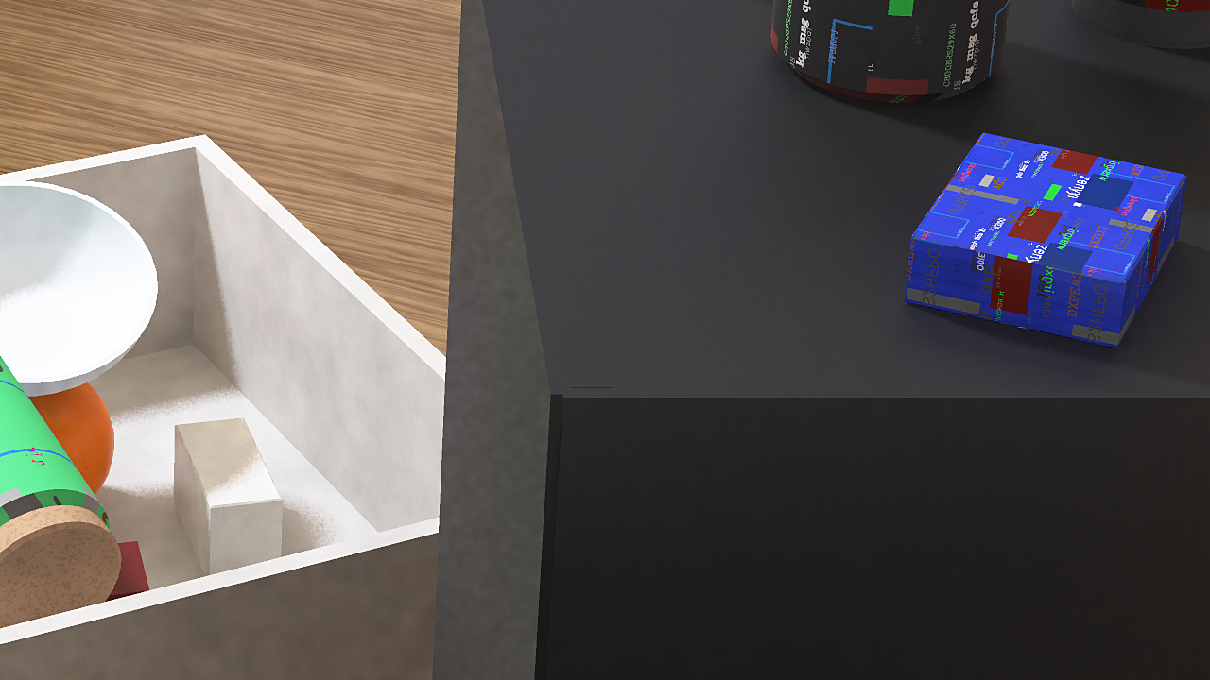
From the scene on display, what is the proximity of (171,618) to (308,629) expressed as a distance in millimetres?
70

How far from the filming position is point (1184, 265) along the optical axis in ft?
4.401

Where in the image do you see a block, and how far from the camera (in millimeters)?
(226, 495), 1940 millimeters

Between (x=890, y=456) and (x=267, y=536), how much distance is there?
733 mm

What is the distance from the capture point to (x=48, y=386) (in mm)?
1911

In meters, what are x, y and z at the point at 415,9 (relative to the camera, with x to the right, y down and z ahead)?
(-0.223, -0.388, 4.772)

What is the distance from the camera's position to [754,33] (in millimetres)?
1485

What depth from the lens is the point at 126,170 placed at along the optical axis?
2090mm

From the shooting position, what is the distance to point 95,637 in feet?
5.620

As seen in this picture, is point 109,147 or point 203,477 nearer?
point 203,477

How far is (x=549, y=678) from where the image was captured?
50.76 inches

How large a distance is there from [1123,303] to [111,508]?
84.3 centimetres

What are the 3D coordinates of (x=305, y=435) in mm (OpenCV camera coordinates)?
(-152, 49, 2058)

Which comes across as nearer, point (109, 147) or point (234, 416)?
point (234, 416)

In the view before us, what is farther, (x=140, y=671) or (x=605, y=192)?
(x=140, y=671)

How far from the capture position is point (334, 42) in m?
4.678

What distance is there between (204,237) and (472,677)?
0.630 metres

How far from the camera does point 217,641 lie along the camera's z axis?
174.9 centimetres
